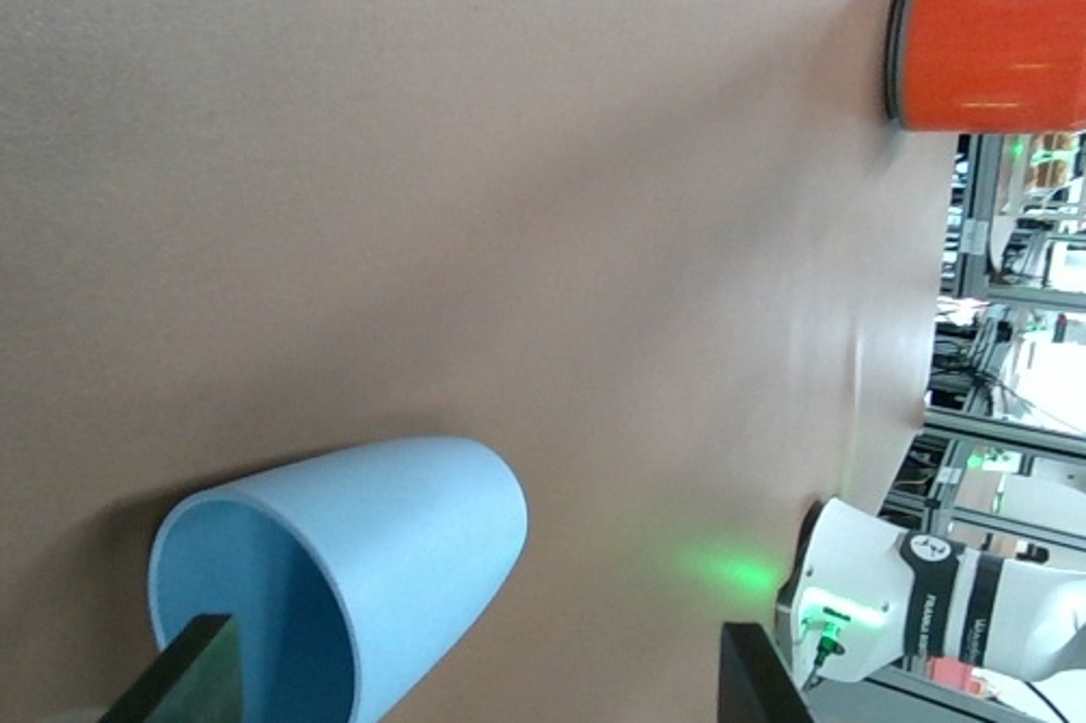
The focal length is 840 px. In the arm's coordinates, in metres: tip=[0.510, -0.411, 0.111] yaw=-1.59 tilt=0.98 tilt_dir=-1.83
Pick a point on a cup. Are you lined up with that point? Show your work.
Cup: at (357, 560)
Spot straight below the gripper: (161, 528)
Error right in the picture: about 0.019 m
Error up in the picture: about -0.002 m
Picture right, in the arm's axes = (cos(yaw), sin(yaw)) = (cos(-1.59), sin(-1.59)) = (-0.019, -1.000)
Picture up, in the arm's axes = (-sin(yaw), cos(yaw)) = (1.000, -0.019)
Move = error right * picture right + error up * picture up = 0.019 * (-0.019, -1.000) + (-0.002) * (1.000, -0.019) = (-0.002, -0.019) m
New position = tip + move = (0.510, -0.411) + (-0.002, -0.019) = (0.508, -0.430) m
Length of the move = sqrt((-0.002)^2 + (-0.019)^2) = 0.019 m
Lined up (within 0.02 m)? 0.019 < 0.02, so yes
